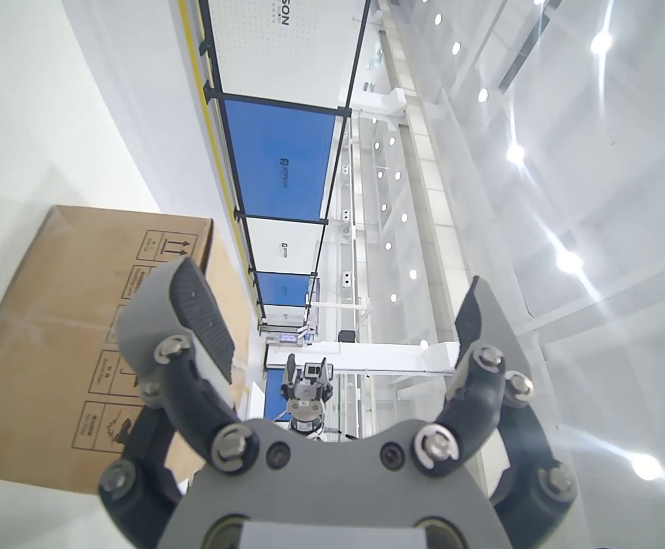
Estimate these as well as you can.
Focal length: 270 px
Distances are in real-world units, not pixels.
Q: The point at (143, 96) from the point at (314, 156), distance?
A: 1.502 meters
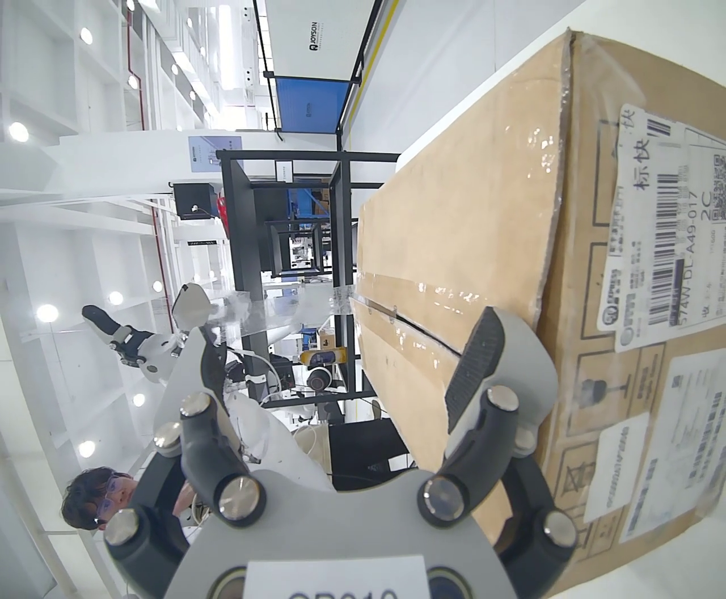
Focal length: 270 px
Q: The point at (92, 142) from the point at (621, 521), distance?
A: 4.006 meters
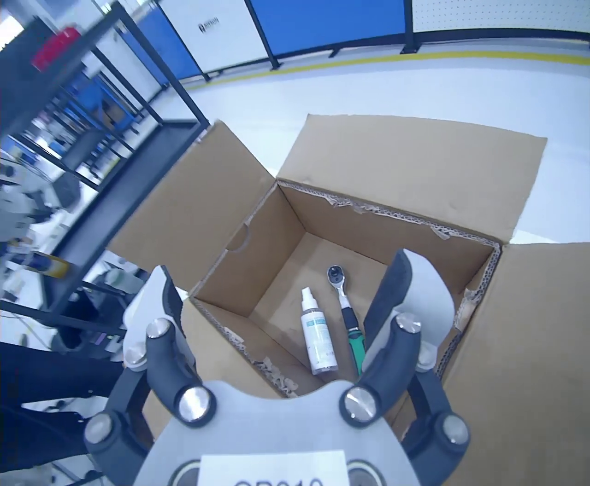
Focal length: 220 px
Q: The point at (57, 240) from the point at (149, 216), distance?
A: 0.666 meters
